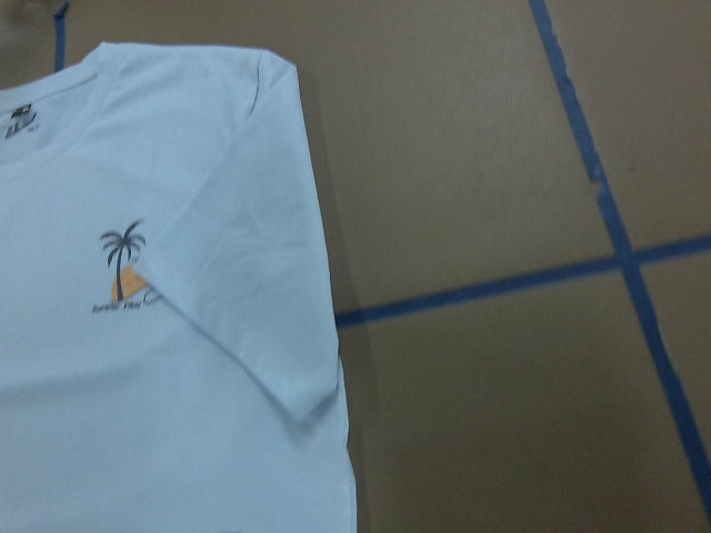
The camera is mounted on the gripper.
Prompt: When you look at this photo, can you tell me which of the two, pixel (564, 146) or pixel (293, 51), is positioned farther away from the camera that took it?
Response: The farther one is pixel (293, 51).

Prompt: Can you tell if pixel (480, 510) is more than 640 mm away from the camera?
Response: no

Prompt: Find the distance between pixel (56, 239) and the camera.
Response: Approximately 406 mm.

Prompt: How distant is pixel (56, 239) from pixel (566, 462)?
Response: The distance is about 396 mm.

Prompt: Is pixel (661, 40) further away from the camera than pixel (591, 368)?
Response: yes

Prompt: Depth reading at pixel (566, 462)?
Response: Estimated at 283 mm.

